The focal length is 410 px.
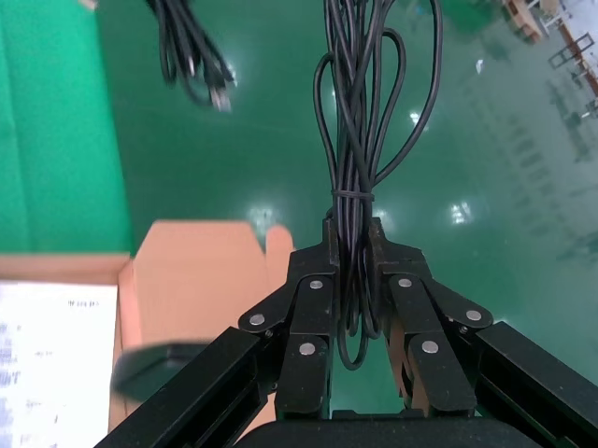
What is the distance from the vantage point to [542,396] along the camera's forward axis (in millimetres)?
76

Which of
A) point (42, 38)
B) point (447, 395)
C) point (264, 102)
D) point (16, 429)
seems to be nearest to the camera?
point (447, 395)

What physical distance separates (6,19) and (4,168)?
9.41 inches

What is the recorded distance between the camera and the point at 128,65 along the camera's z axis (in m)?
0.69

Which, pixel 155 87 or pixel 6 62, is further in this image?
pixel 155 87

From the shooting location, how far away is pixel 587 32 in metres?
3.59

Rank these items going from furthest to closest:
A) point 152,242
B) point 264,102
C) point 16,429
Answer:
point 264,102, point 152,242, point 16,429

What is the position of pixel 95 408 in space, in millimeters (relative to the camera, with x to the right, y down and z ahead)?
(-216, 197, 446)

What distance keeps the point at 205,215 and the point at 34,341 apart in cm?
28.2

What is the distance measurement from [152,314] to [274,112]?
52.0 centimetres

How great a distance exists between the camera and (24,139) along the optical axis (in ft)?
1.77

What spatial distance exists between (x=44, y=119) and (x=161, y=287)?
29.3 centimetres

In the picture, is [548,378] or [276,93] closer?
[548,378]

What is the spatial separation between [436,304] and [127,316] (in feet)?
1.47

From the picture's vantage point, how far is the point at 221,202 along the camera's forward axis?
0.68 meters

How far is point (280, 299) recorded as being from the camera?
11.0 centimetres

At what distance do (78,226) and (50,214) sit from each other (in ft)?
0.11

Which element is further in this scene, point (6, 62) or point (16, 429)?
point (6, 62)

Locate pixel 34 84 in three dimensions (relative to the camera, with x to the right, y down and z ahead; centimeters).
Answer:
(-35.9, -19.0, 57.7)

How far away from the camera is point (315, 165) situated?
846 mm

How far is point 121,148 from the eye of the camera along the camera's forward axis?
616mm

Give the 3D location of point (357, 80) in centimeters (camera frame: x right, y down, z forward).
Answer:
(1.9, -4.6, 12.9)

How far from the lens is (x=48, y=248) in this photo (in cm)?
50.0
